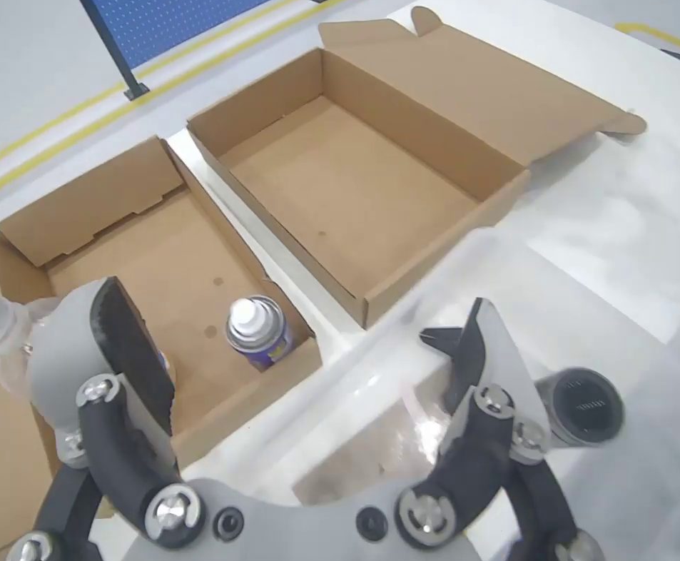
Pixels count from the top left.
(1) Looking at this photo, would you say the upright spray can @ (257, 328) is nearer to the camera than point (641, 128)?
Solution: yes
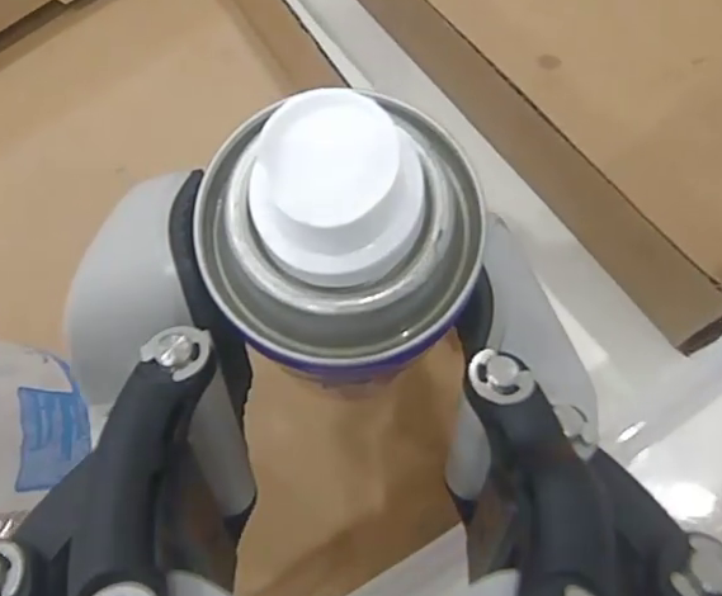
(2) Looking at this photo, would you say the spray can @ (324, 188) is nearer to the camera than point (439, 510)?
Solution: yes
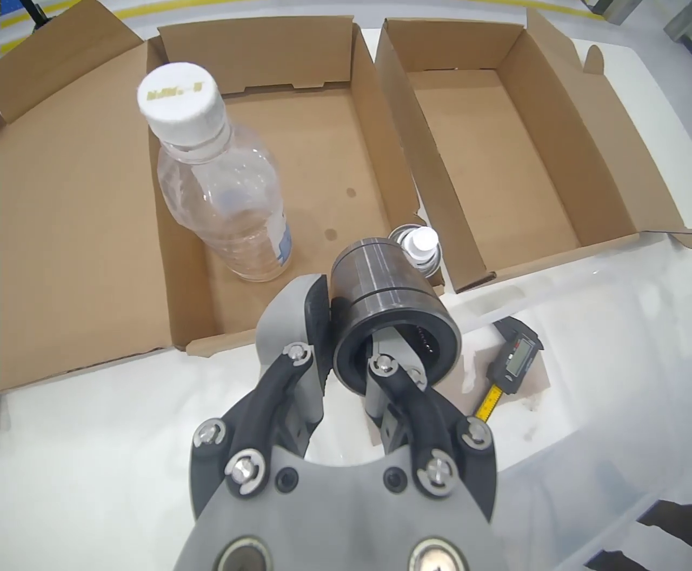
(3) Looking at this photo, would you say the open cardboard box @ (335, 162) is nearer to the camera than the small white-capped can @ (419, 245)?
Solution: no
